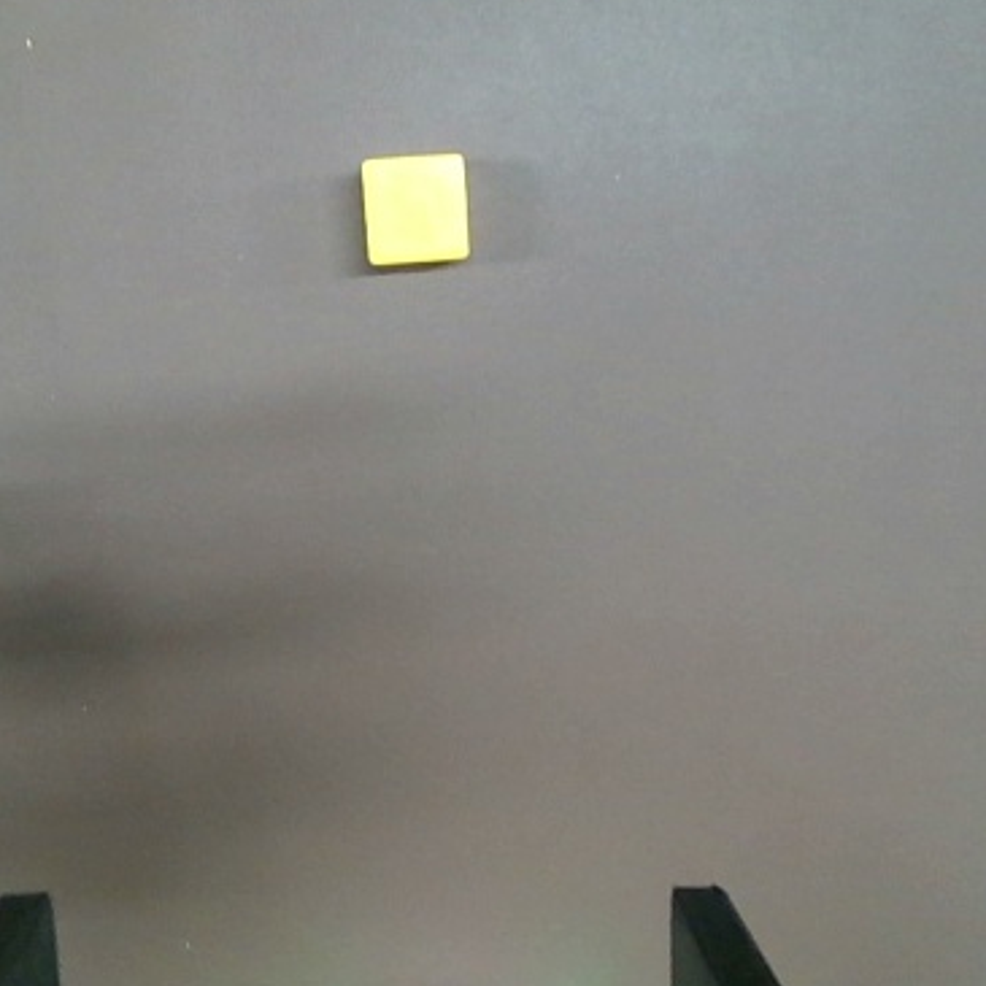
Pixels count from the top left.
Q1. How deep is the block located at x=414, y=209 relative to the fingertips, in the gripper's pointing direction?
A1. 37.6 cm

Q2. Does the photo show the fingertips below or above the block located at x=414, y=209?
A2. below

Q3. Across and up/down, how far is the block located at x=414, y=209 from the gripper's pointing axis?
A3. right by 0.5 cm and up by 17.4 cm

